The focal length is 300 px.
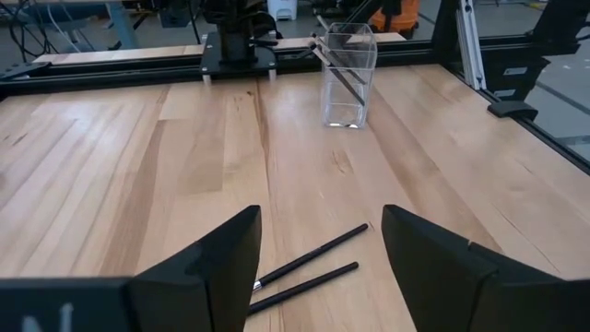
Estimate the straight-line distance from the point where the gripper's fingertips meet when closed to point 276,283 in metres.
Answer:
0.135

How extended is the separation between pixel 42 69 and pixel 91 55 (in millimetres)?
98

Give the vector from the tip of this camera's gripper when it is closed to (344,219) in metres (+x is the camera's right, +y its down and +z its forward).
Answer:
(0.032, 0.027, 0.160)

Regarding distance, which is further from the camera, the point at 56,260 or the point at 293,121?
the point at 293,121

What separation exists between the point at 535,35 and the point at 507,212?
1.650 ft

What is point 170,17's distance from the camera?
5.429ft

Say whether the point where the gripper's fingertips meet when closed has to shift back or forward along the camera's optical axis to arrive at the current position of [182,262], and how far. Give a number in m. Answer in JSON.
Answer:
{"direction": "back", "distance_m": 0.044}

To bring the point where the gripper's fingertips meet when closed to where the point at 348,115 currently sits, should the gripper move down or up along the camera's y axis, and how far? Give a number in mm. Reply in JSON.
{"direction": "up", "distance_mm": 88}

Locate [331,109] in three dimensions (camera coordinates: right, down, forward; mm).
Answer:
(44, -76, 384)

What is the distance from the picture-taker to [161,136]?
373mm

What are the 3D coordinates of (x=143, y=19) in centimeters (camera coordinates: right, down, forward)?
(-129.2, -124.7, 247.8)

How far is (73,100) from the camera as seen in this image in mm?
445

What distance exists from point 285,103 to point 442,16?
0.316m

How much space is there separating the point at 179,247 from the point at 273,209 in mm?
87

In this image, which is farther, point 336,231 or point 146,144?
point 146,144

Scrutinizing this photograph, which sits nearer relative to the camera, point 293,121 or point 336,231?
point 336,231

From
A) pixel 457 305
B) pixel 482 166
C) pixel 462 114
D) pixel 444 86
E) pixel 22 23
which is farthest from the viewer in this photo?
pixel 22 23

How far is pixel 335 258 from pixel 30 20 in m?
2.009

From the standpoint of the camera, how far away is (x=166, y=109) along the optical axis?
1.389 feet

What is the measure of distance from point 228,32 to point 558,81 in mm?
2988

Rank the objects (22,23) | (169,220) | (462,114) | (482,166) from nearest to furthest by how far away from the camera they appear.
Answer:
(169,220), (482,166), (462,114), (22,23)

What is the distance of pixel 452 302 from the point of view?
0.220 ft

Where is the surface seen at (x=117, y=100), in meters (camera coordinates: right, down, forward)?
(-0.270, -0.102, 0.444)

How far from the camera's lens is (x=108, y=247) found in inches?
9.76

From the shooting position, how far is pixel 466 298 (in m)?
0.062

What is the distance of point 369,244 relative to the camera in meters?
0.249

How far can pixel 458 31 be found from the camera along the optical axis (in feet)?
1.609
